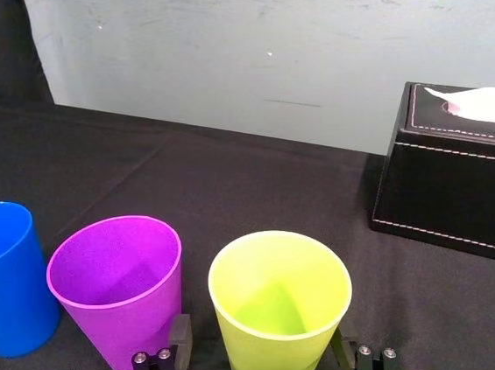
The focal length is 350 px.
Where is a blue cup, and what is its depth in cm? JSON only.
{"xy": [6, 308], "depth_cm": 18.4}
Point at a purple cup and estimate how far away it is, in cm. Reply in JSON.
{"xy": [114, 275], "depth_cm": 20.7}
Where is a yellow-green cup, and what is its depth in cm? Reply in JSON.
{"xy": [281, 290], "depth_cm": 19.6}
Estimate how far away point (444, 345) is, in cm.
21.7
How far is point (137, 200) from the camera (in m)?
0.348
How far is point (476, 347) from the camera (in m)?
0.216
